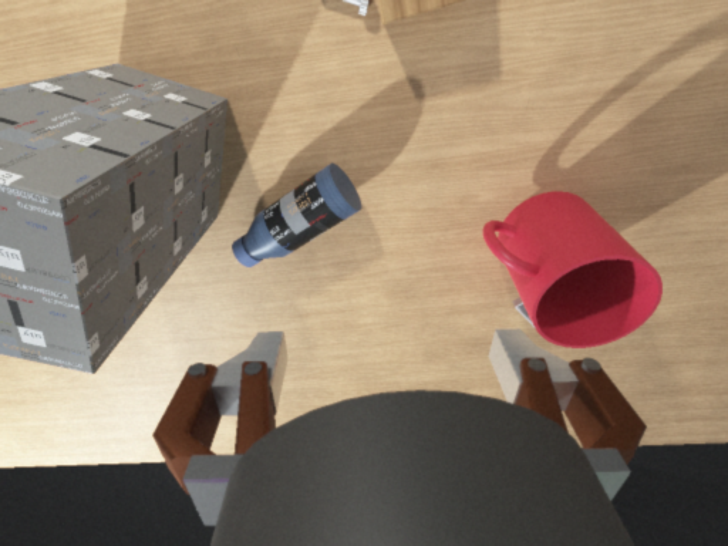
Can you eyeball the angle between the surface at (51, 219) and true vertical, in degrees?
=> 90
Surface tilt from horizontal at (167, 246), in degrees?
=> 90
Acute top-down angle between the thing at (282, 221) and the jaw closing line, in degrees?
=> 35
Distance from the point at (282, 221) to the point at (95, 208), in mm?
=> 160
